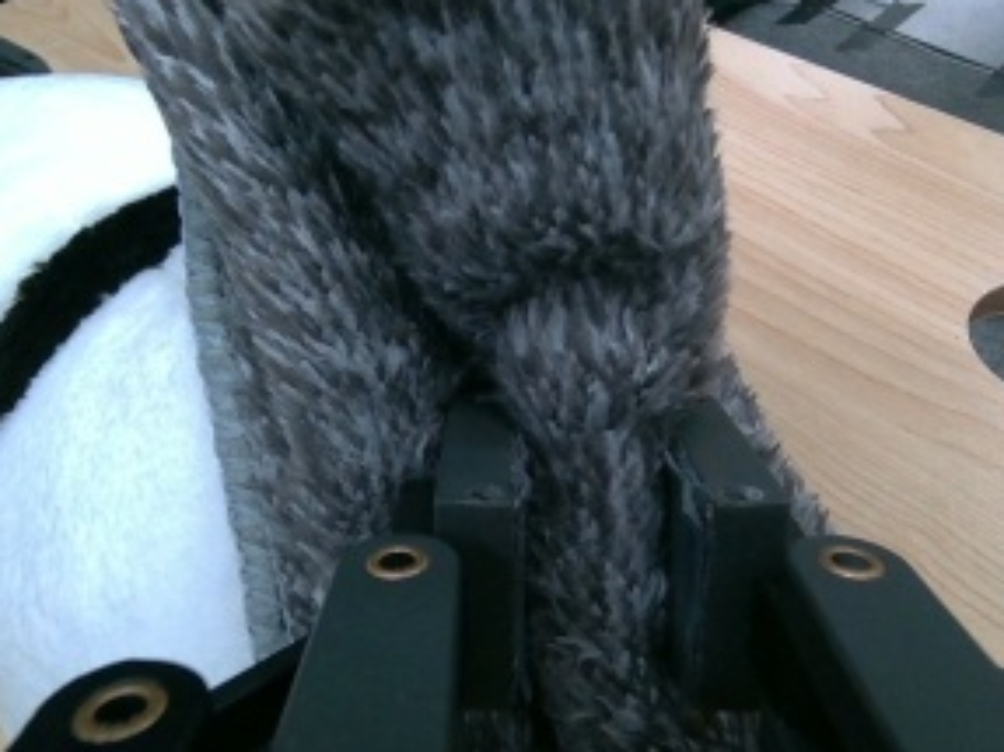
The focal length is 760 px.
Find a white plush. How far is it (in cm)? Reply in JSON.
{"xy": [89, 547], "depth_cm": 12.4}
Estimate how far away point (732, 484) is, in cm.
7.9
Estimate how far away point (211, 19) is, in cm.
8.0
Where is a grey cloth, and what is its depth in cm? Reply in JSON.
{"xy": [442, 131], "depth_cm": 7.9}
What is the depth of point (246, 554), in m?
0.10
